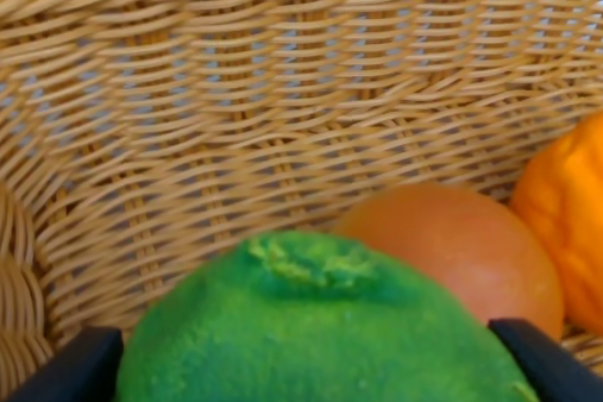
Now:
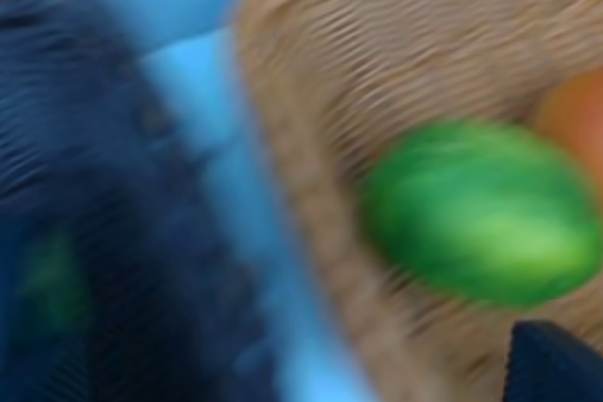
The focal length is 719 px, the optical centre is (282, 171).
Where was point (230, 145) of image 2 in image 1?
out of view
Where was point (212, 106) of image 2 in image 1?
out of view
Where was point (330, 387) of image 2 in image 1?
out of view
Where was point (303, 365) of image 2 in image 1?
out of view
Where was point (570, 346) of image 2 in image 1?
on the gripper
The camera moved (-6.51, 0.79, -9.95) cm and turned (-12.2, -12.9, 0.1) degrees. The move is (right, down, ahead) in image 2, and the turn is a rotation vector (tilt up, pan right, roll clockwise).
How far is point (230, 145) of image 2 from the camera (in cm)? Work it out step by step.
Match in image 1: out of view, so can't triangulate
Estimated depth ≈ 28.7 cm
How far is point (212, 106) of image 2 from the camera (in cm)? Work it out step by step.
Match in image 1: out of view, so can't triangulate
Estimated depth ≈ 29.3 cm
